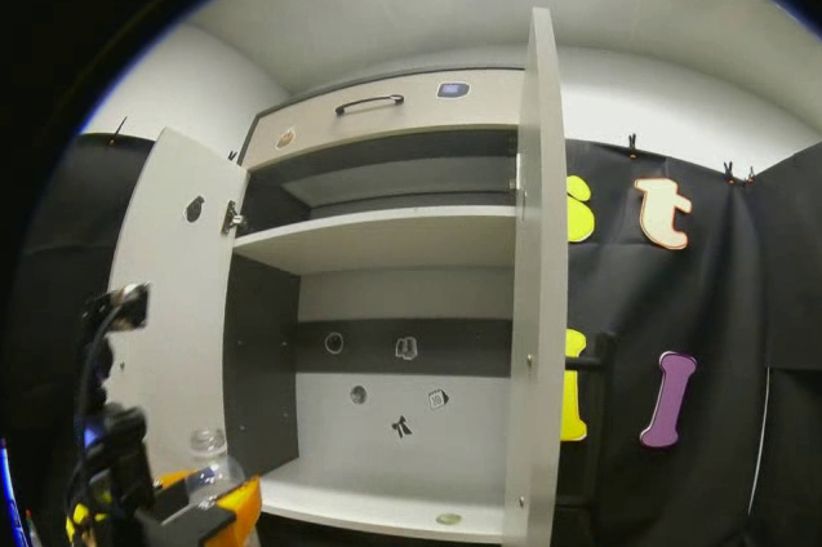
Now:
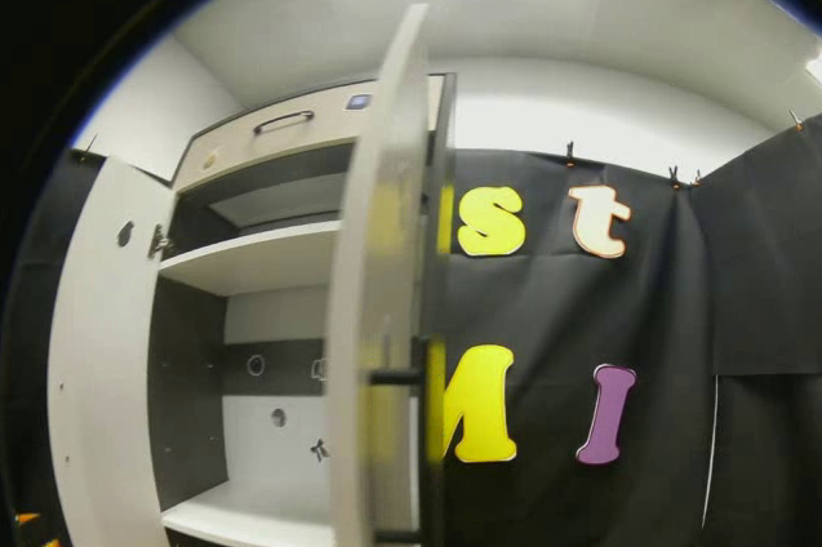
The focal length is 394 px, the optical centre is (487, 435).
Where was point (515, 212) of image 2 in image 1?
[584, 201]
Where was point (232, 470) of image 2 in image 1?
[305, 446]
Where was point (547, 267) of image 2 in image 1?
[616, 256]
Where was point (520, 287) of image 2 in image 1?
[591, 274]
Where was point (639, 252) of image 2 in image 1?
[700, 244]
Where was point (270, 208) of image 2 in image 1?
[348, 189]
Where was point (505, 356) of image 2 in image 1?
[578, 341]
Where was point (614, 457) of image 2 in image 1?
[674, 441]
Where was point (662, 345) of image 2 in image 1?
[720, 335]
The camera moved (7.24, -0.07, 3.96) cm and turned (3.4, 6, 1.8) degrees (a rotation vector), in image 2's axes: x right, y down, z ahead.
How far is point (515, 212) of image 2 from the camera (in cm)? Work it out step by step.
Match in image 1: (584, 201)
Lens distortion: too large to triangulate
Depth by eye ~ 87.4 cm
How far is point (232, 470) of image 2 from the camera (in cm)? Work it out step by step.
Match in image 1: (305, 446)
Lens distortion: too large to triangulate
Depth by eye ~ 67.3 cm
